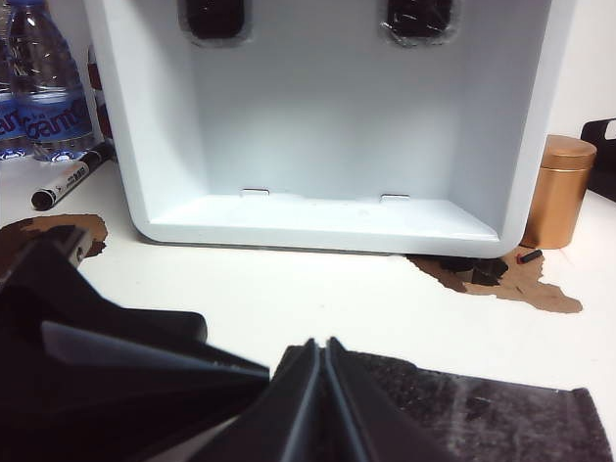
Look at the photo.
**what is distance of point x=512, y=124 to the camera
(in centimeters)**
22.8 cm.

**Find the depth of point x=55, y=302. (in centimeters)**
12.0 cm.

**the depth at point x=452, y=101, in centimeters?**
26.2 cm.

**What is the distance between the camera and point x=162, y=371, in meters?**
0.114 m.

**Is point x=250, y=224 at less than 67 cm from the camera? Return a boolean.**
True

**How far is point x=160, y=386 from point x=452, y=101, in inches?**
8.9 in.

